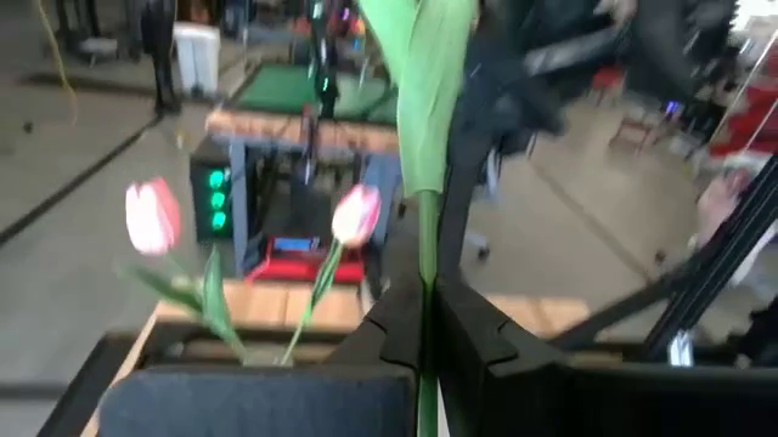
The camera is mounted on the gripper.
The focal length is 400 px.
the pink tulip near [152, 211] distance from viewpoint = 26 cm
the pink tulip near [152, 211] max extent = 5 cm
